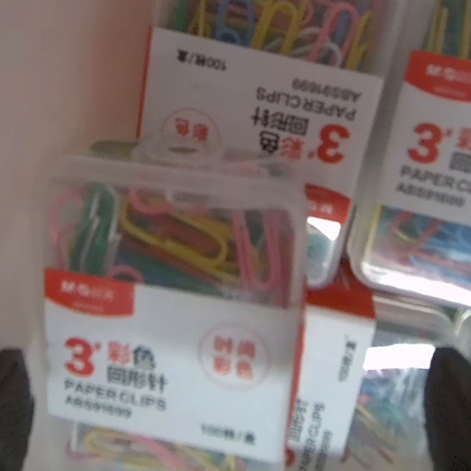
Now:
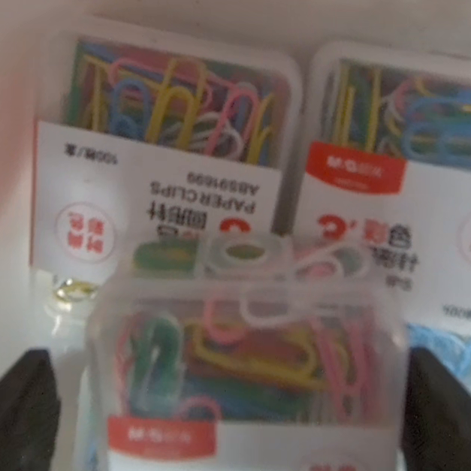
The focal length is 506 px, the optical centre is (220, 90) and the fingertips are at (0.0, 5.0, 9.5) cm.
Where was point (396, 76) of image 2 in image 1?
out of view
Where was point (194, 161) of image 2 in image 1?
[299, 67]
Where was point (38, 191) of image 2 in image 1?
[148, 96]
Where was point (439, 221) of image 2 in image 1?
out of view
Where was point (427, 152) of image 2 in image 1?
out of view
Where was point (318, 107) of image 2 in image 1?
[419, 17]
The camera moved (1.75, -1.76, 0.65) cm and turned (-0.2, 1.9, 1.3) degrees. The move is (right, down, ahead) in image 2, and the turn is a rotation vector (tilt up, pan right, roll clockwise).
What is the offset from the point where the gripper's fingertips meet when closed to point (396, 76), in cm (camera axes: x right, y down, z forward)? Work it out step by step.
Same point in image 1: out of view, so can't triangulate
Depth ≈ 9.7 cm
Right of the camera = (x - centre x) × depth / focal length = (396 - 220) × 9.7 / 506 = 3.4 cm
Down from the camera = (y - centre y) × depth / focal length = (76 - 90) × 9.7 / 506 = -0.3 cm
From the fingertips = (right, down, depth) - fingertips = (3.4, -0.3, 9.7) - (0.0, 5.0, 9.5) = (3.4, -5.3, 0.2) cm
Is that point where the fingertips would close? no
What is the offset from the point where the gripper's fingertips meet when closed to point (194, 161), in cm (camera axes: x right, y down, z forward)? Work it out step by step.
Same point in image 1: (299, 67)
Lens distortion: small
Corrected for the turn = (299, 67) rotated by (0.2, -1.9, -1.3) degrees = (281, 64)
Parallax in y = 64 - 161 = -97 px
Pixels from centre = 64 - 90 = -26 px
Depth = (focal length × move down - pixels from centre × move ahead) / parallax = (506 × (-1.76) - (-26) × 0.65) / (-97) = (-890.56 - (-16.9)) / (-97) = -873.66 / (-97) = 9.0 cm
Right of the camera = (x - centre x) × depth / focal length = (194 - 220) × 9.0 / 506 = -0.5 cm
Down from the camera = (y - centre y) × depth / focal length = (161 - 90) × 9.0 / 506 = 1.3 cm
From the fingertips = (right, down, depth) - fingertips = (-0.5, 1.3, 9.0) - (0.0, 5.0, 9.5) = (-0.5, -3.7, -0.5) cm
Is that point where the fingertips would close? no
